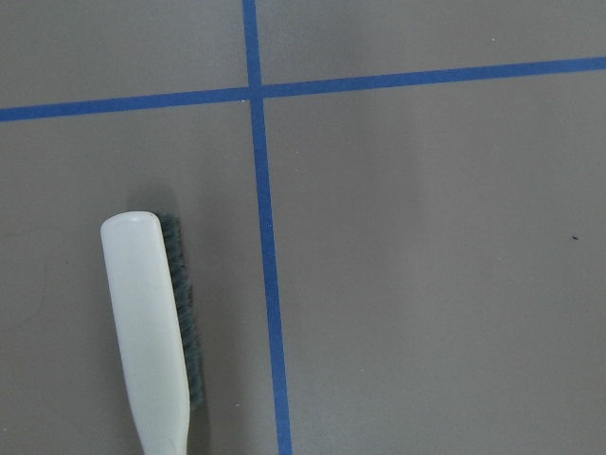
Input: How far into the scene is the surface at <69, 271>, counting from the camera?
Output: 32.8 cm.
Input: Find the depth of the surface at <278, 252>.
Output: 32.9 cm.
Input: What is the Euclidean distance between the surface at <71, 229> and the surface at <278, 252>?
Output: 15.7 cm.
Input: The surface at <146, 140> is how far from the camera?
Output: 33.2 cm.
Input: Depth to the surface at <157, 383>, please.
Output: 28.7 cm.
